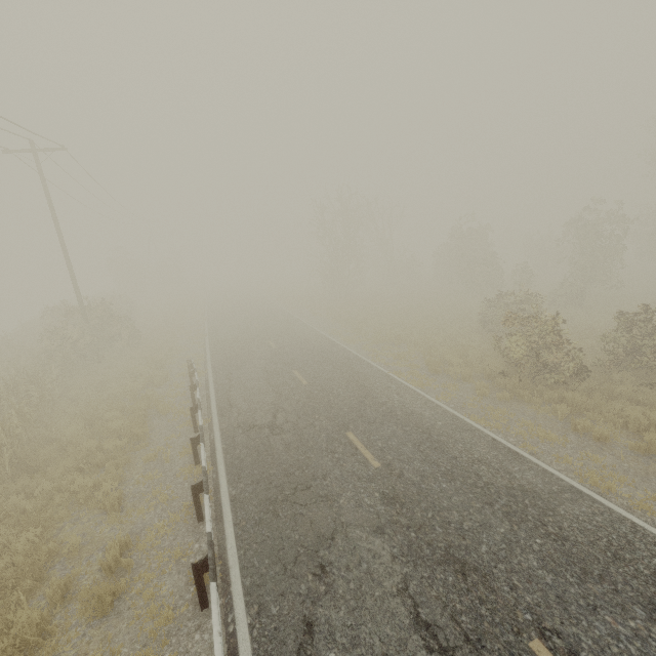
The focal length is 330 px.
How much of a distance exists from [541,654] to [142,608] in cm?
609

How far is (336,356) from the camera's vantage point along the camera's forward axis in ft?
55.1

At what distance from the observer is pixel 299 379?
14.0 m

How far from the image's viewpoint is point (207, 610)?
5422mm

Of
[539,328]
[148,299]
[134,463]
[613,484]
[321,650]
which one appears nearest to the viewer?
[321,650]

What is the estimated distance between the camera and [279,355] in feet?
57.3

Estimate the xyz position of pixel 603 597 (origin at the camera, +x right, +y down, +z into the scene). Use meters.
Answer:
(4.14, 4.05, 4.93)

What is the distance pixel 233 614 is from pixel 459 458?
5.86m

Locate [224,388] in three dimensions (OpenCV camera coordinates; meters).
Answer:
(-4.36, 2.58, 13.88)

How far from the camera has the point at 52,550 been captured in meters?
6.74

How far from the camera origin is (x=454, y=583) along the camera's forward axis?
17.3 ft

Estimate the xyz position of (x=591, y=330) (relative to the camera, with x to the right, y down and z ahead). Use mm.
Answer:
(13956, 135, 17344)

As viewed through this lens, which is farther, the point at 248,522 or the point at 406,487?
the point at 406,487

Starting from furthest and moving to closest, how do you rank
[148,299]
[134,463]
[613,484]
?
[148,299]
[134,463]
[613,484]

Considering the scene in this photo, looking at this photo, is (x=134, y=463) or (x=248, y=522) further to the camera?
(x=134, y=463)

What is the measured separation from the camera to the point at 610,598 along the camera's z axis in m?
4.92

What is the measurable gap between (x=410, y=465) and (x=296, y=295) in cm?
3140

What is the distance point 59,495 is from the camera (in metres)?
8.18

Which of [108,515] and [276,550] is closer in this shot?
[276,550]

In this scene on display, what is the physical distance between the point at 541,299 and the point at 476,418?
10.7 metres

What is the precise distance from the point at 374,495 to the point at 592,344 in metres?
14.5

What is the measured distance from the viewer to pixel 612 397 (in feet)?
35.9

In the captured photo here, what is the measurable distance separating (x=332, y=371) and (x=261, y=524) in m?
8.28
